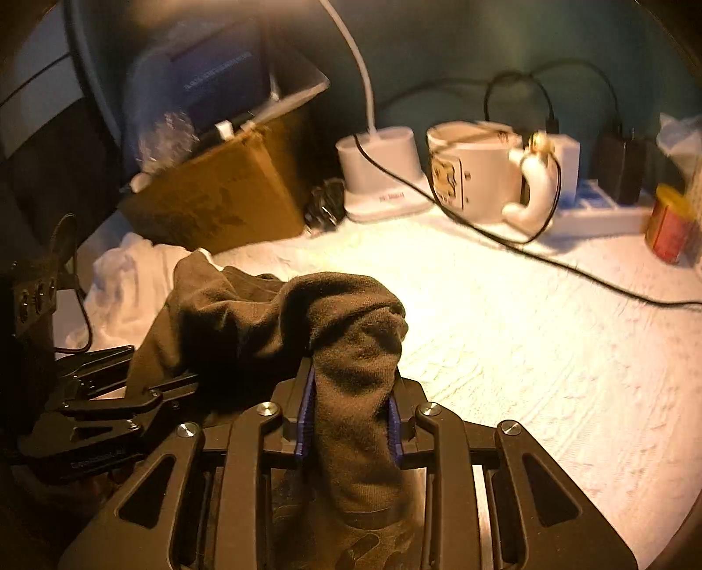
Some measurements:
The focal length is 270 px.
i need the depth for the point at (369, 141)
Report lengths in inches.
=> 10.5 in
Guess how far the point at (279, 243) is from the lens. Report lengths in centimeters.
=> 28.8 cm
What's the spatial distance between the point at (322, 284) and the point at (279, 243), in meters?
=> 0.204 m
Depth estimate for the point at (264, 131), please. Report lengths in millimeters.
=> 214 mm
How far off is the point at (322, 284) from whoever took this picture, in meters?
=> 0.101 m
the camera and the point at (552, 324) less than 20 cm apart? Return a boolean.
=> true
